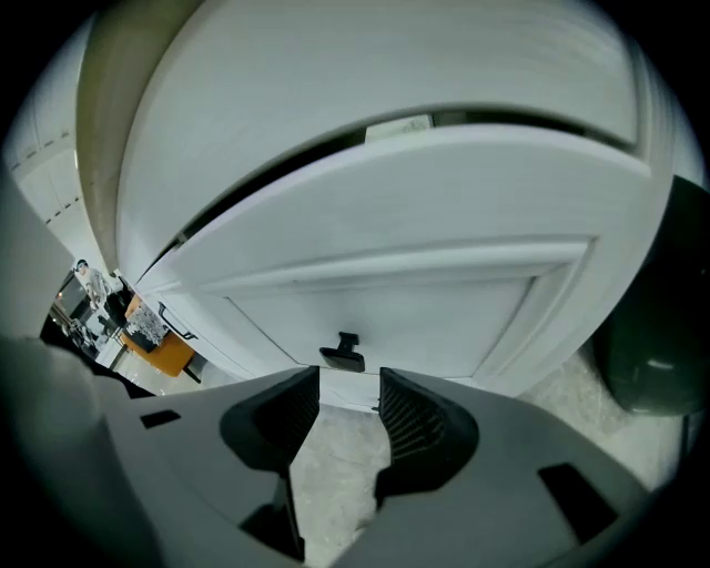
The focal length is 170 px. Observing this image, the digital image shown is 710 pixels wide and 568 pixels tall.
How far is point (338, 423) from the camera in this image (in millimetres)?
494

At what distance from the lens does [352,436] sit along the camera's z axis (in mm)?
449

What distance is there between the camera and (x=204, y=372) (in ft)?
2.641

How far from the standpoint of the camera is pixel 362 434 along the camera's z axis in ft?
1.471

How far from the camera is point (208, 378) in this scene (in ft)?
2.489
